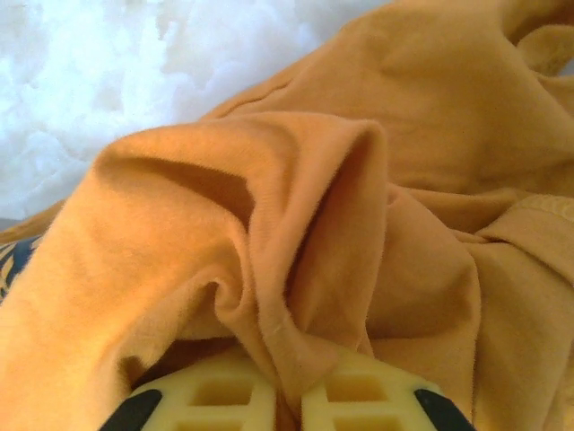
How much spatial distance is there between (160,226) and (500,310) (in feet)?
0.287

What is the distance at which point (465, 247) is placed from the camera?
0.313 feet

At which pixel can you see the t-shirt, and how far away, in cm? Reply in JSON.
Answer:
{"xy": [304, 269], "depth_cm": 7.5}

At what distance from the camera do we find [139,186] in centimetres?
7.2

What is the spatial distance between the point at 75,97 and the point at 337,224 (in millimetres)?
193

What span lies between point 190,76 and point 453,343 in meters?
0.162

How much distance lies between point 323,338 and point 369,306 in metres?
0.022

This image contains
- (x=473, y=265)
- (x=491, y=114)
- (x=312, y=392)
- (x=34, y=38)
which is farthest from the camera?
(x=34, y=38)

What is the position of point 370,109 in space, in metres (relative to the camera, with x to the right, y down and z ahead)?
(0.030, -0.039, 0.124)

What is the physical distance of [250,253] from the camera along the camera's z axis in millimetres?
66

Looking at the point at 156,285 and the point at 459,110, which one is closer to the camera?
the point at 156,285

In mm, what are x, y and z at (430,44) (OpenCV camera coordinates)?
(47, -58, 116)

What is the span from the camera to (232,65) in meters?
0.169

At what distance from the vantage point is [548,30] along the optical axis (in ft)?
0.363

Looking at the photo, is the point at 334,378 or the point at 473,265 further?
the point at 473,265

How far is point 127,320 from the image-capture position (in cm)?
7.4

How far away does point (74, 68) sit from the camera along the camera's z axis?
19.8 centimetres

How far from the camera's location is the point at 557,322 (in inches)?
3.46
